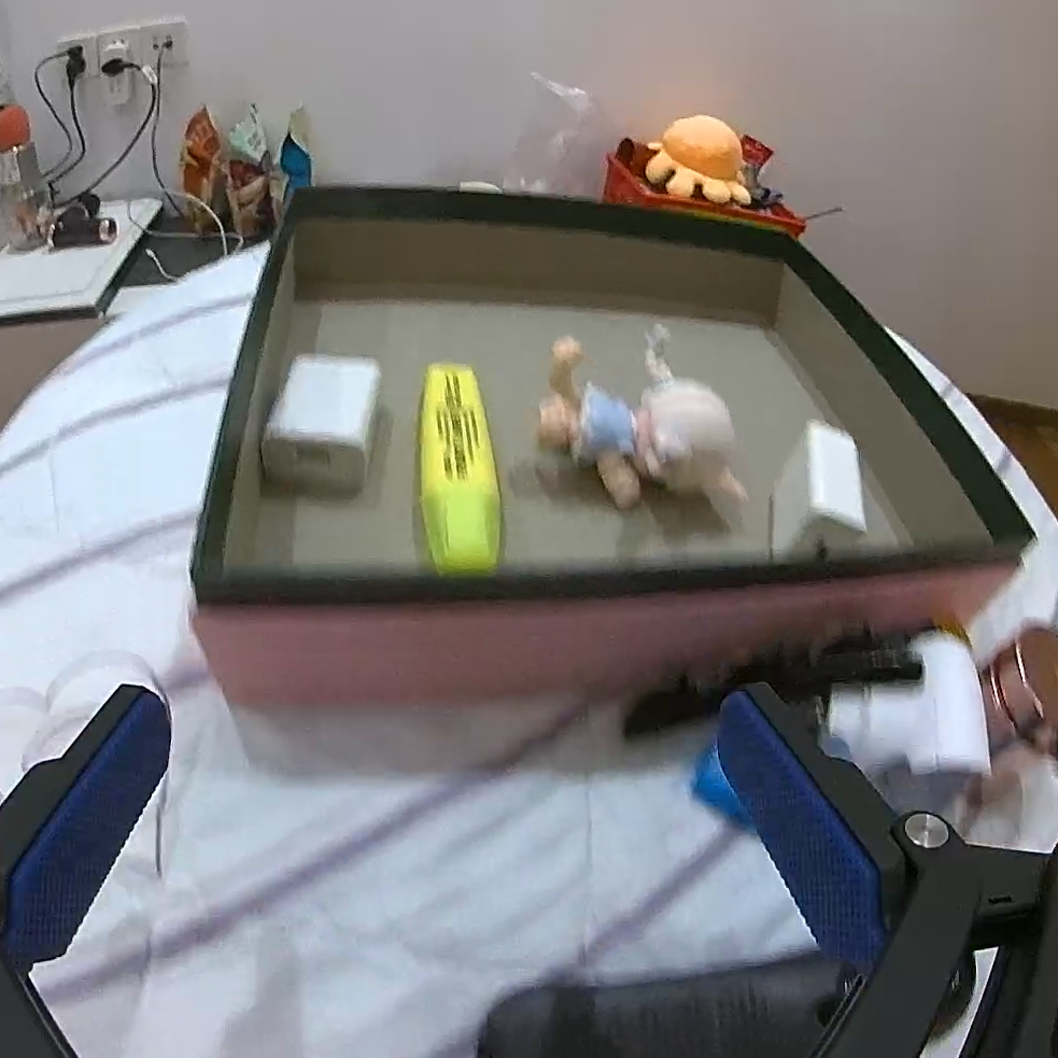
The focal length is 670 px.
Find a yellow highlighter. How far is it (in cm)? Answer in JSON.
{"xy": [462, 492], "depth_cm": 21.8}
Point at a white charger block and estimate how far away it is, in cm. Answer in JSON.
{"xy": [319, 434], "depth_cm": 22.5}
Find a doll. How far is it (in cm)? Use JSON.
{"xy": [677, 438], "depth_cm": 22.0}
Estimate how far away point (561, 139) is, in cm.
98.3
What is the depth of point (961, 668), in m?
0.149
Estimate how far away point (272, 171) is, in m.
0.981
